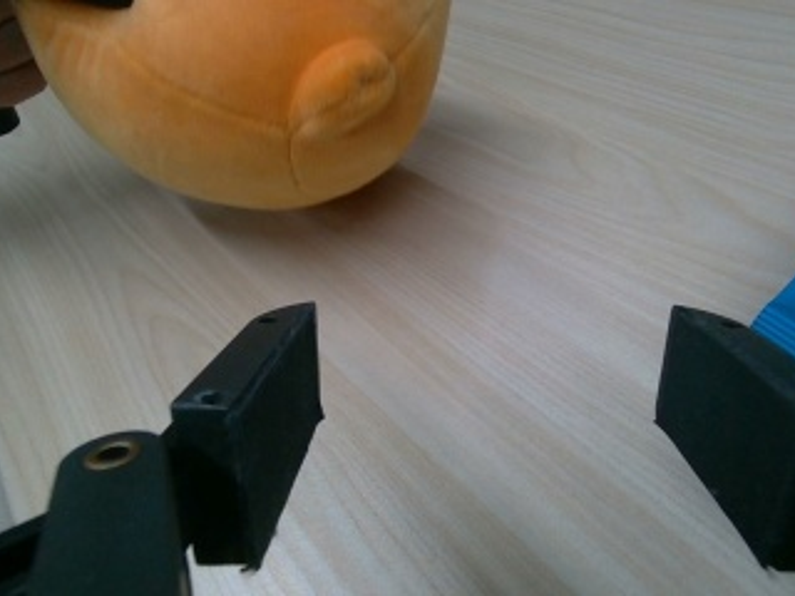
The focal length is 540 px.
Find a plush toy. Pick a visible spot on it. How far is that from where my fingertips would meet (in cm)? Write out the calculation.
Where the fingertips would meet: at (479, 329), depth ≈ 11.2 cm
Plush toy: at (247, 85), depth ≈ 16.1 cm
Forward = object depth − fingertip depth = 16.1 − 11.2 = 4.9 cm
Right of the fingertips ≈ -6.5 cm
Down from the fingertips ≈ -7.0 cm
Distance = √(forward² + right² + down²) = √(4.9² + (-6.5)² + (-7.0)²) = 10.7 cm
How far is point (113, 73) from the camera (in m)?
0.164
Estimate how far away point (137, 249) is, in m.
0.250
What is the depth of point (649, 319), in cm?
17.4
